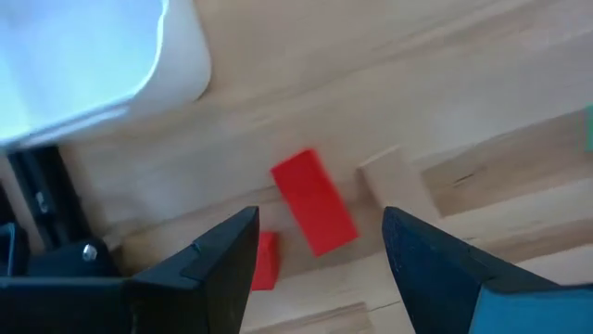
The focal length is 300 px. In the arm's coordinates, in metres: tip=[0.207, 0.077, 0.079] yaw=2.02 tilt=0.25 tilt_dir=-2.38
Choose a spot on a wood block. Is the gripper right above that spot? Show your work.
Wood block: at (392, 176)
Going straight down, the gripper lands at: (325, 188)
Error right in the image ≈ 0.045 m
Error up in the image ≈ 0.004 m
Image right, in the arm's axes = (cos(yaw), sin(yaw)) = (cos(2.02), sin(2.02)) = (-0.434, 0.901)
Image up, in the arm's axes = (-sin(yaw), cos(yaw)) = (-0.901, -0.434)
Move = error right × image right + error up × image up = 0.045 × (-0.434, 0.901) + 0.004 × (-0.901, -0.434) = (-0.023, 0.039) m
Target = tip + move = (0.207, 0.077) + (-0.023, 0.039) = (0.184, 0.116) m
Length of the move = √((-0.023)² + 0.039²) = 0.045 m
Lined up (within 0.02 m)? 0.045 ≥ 0.02, so no
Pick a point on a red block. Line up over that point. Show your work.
Red block: at (308, 189)
Going straight down, the gripper lands at: (325, 188)
Error right in the image ≈ -0.011 m
Error up in the image ≈ -0.001 m
Image right, in the arm's axes = (cos(yaw), sin(yaw)) = (cos(2.02), sin(2.02)) = (-0.434, 0.901)
Image up, in the arm's axes = (-sin(yaw), cos(yaw)) = (-0.901, -0.434)
Move = error right × image right + error up × image up = -0.011 × (-0.434, 0.901) + (-0.001) × (-0.901, -0.434) = (0.006, -0.009) m
Target = tip + move = (0.207, 0.077) + (0.006, -0.009) = (0.213, 0.068) m
Length of the move = √(0.006² + (-0.009)²) = 0.011 m
Lined up already (within 0.02 m)? 0.011 < 0.02, so yes
